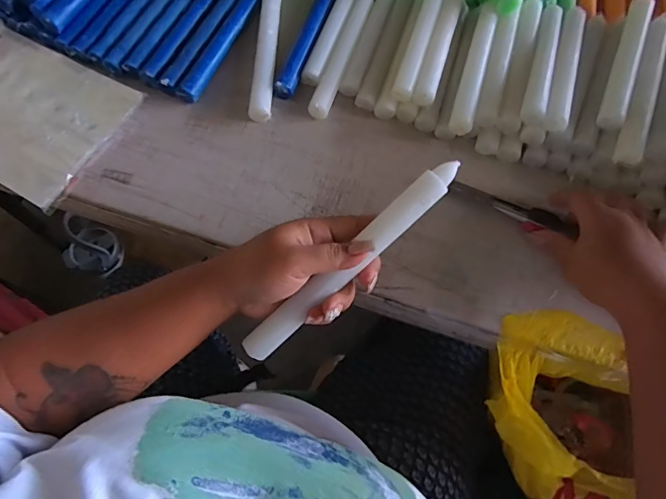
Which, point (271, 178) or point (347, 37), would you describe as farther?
point (347, 37)

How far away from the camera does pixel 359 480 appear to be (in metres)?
0.265

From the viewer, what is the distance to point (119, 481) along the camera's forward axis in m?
0.215

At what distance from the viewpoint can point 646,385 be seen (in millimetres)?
306

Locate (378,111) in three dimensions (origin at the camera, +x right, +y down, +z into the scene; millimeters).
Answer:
(48, -148, 457)

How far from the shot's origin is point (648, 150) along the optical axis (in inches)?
16.22

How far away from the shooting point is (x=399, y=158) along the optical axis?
447 mm

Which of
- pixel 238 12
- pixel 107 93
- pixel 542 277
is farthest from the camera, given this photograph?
pixel 238 12

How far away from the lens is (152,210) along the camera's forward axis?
0.414 meters

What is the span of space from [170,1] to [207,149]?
208mm

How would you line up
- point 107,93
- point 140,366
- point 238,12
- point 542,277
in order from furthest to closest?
1. point 238,12
2. point 107,93
3. point 542,277
4. point 140,366

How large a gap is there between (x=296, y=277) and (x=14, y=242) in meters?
1.216

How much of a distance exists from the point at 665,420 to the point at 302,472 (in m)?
0.235

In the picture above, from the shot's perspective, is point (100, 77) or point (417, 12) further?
point (417, 12)

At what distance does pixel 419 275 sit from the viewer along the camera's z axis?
15.86 inches

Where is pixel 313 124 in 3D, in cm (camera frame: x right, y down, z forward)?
(-2.1, -13.4, 45.7)

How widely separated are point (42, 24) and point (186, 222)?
11.82 inches

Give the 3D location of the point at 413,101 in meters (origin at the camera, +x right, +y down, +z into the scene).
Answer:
(0.082, -0.153, 0.445)

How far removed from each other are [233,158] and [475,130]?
25.2 cm

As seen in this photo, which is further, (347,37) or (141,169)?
(347,37)

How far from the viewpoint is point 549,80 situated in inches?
17.08

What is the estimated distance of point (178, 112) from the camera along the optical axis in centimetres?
45.6

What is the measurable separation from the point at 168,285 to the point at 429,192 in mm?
202
